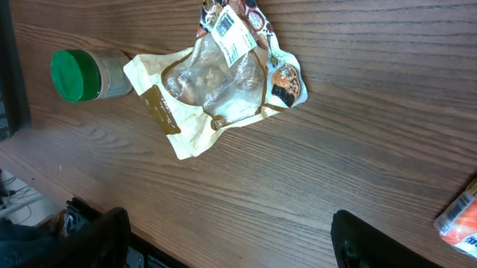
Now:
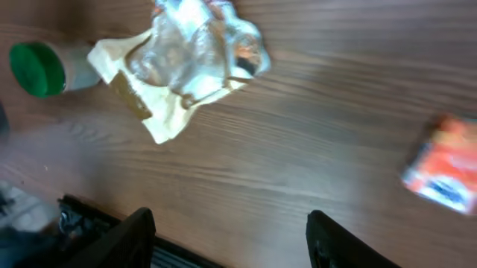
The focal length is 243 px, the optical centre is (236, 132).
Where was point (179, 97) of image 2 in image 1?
[210, 118]
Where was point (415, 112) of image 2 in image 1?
[455, 160]
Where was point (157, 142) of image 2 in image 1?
[179, 158]
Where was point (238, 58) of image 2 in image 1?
[276, 87]
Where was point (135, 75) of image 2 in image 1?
[169, 91]
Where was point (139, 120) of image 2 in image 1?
[165, 134]
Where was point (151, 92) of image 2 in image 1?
[183, 110]
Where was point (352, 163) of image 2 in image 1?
[381, 204]
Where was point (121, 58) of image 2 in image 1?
[157, 73]
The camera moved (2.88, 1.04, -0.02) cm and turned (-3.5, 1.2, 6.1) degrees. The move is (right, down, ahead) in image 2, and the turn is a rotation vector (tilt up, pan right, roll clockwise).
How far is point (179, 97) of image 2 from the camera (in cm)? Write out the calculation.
Match in image 1: (210, 118)
Lens distortion: small
With the camera's turn undone = (210, 118) rotated by (3.5, -1.2, -6.1) degrees = (203, 106)
Shift in x = 203 − 179 = 24 px
Pixels from centre = 203 − 236 = -33 px
Depth = (focal length × move right − pixels from centre × move ahead) / shift = (243 × 2.88 − (-33) × (-0.02)) / 24 = (699.84 − 0.66) / 24 = 699.18 / 24 = 29.1 cm
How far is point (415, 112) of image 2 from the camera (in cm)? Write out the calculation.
Match in image 1: (455, 160)
Lens distortion: small
With the camera's turn undone = (455, 160) rotated by (3.5, -1.2, -6.1) degrees = (446, 122)
Shift in x = 446 − 415 = 31 px
Pixels from centre = 446 − 236 = 210 px
Depth = (focal length × move right − pixels from centre × move ahead) / shift = (243 × 2.88 − 210 × (-0.02)) / 31 = (699.84 − (-4.2)) / 31 = 704.04 / 31 = 22.7 cm
